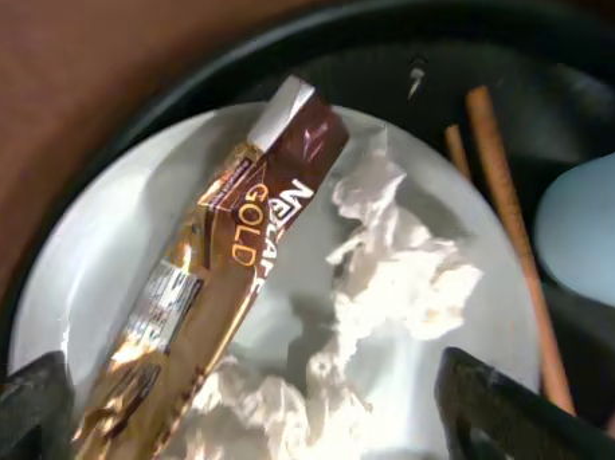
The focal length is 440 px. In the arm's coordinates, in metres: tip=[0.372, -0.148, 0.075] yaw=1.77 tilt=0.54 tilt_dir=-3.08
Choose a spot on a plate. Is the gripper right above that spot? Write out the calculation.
Plate: pixel (94, 275)
Spot straight below the gripper: (241, 331)
Gap right in the picture ≈ -0.052 m
Gap up in the picture ≈ 0.018 m
Picture right, in the arm's axes = (cos(yaw), sin(yaw)) = (cos(1.77), sin(1.77)) = (-0.198, 0.980)
Picture up, in the arm's axes = (-sin(yaw), cos(yaw)) = (-0.980, -0.198)
Move = gap right × picture right + gap up × picture up = -0.052 × (-0.198, 0.980) + 0.018 × (-0.980, -0.198) = (-0.007, -0.055) m
New position = tip + move = (0.372, -0.148) + (-0.007, -0.055) = (0.365, -0.203) m
Length of the move = √((-0.007)² + (-0.055)²) = 0.055 m
Lined up (within 0.02 m)? 0.055 ≥ 0.02, so no
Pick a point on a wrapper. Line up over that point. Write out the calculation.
Wrapper: pixel (231, 232)
Spot straight below the gripper: (241, 331)
Gap right in the picture ≈ -0.003 m
Gap up in the picture ≈ 0.033 m
Picture right, in the arm's axes = (cos(yaw), sin(yaw)) = (cos(1.77), sin(1.77)) = (-0.198, 0.980)
Picture up, in the arm's axes = (-sin(yaw), cos(yaw)) = (-0.980, -0.198)
Move = gap right × picture right + gap up × picture up = -0.003 × (-0.198, 0.980) + 0.033 × (-0.980, -0.198) = (-0.032, -0.009) m
New position = tip + move = (0.372, -0.148) + (-0.032, -0.009) = (0.340, -0.157) m
Length of the move = √((-0.032)² + (-0.009)²) = 0.033 m
Lined up before the move (within 0.02 m)? 0.033 ≥ 0.02, so no
